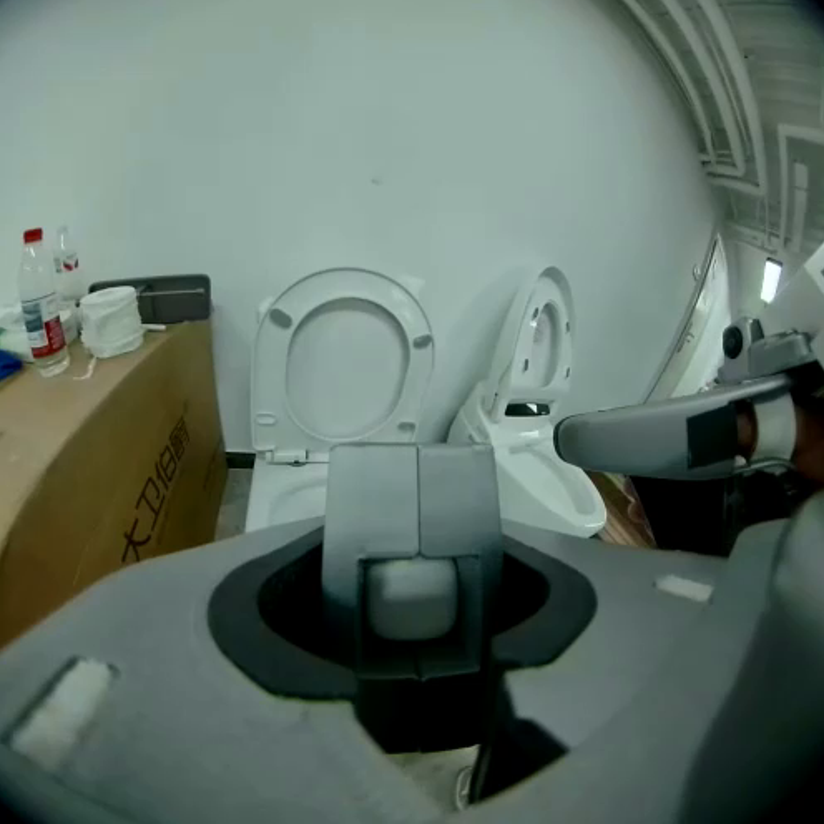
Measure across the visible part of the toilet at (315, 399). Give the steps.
Actual span ≈ 34.3 cm
Endpoints: (250, 397), (421, 403)
Span in pixels = √((421 − 250)² + (403 − 397)²) = 171 px
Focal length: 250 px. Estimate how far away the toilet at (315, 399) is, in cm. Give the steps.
Distance = focal length × actual span ÷ span in pixels = 250 × 34.3 ÷ 171 = 50.1 cm
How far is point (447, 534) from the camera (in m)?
0.07
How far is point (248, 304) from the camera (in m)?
0.61
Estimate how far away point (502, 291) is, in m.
0.81
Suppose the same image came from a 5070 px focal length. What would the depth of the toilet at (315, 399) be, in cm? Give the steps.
Distance = focal length × actual span ÷ span in pixels = 5070 × 34.3 ÷ 171 = 1017.0 cm
